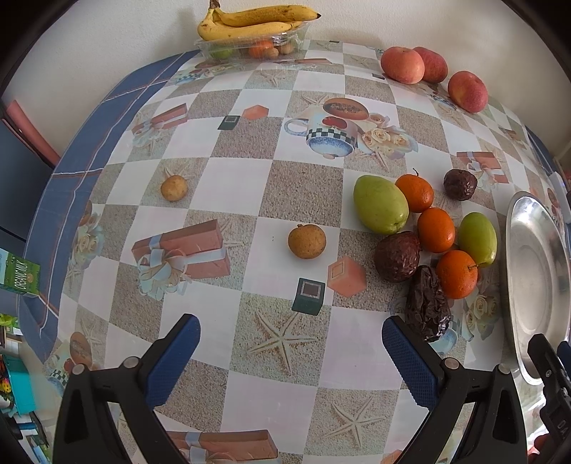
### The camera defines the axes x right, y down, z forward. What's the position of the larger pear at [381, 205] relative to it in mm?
64, -31, 139

